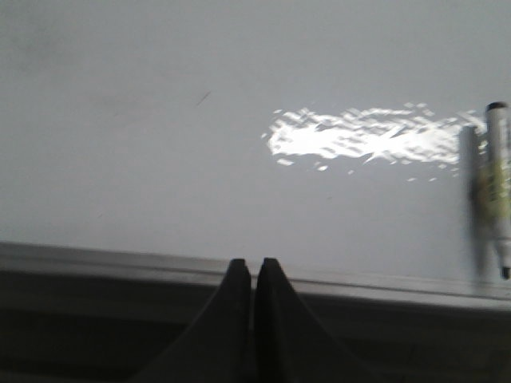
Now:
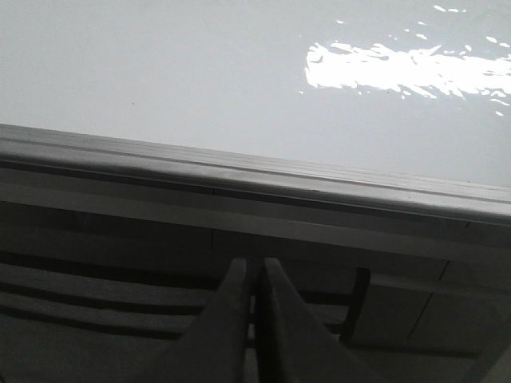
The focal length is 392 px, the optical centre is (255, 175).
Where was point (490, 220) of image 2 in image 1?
[429, 311]
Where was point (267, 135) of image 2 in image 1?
[226, 238]
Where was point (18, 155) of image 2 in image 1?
out of view
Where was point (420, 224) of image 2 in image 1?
[369, 317]
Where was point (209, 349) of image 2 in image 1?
on the gripper
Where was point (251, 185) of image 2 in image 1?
[212, 288]
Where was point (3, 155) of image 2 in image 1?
out of view
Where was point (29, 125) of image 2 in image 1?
out of view
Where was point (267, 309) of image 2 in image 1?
on the gripper
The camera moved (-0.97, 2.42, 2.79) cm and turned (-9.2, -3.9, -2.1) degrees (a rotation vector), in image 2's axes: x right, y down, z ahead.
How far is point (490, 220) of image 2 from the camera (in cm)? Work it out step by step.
Same point in image 1: (429, 311)
Lens distortion: small
Without the rotation = (429, 311) rotated by (9.2, 3.9, 2.1) degrees = (450, 253)
Shift in x = 450 - 490 = -40 px
Pixels from centre = 450 - 255 = 195 px
Depth = (focal length * move right - pixels from centre * move ahead) / shift = (392 * (-0.97) - 195 * 2.79) / (-40) = (-380.24 - 544.05) / (-40) = -924.29 / (-40) = 23.1 cm
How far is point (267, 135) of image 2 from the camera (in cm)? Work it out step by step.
Same point in image 1: (226, 238)
Lens distortion: small
Without the rotation = (226, 238) rotated by (9.2, 3.9, 2.1) degrees = (252, 174)
Shift in y = 174 - 135 = 39 px
Pixels from centre = 174 - 175 = -1 px
Depth = (focal length * move down - pixels from centre * move ahead) / shift = (392 * 2.42 - (-1) * 2.79) / 39 = (948.64 - (-2.79)) / 39 = 951.43 / 39 = 24.4 cm
